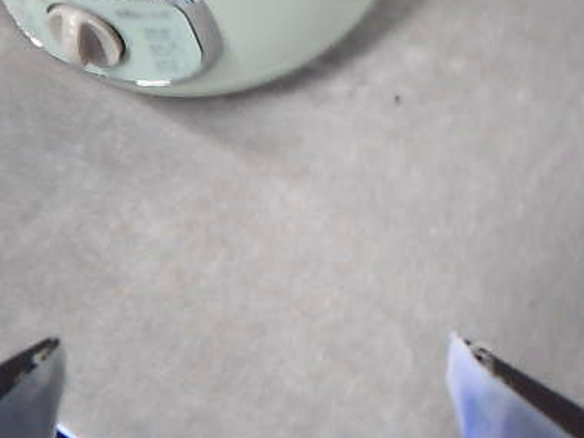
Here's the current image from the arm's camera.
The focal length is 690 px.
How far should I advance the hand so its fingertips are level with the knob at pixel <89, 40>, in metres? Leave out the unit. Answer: 0.24
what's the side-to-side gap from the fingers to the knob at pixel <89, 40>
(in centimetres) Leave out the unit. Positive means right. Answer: -9
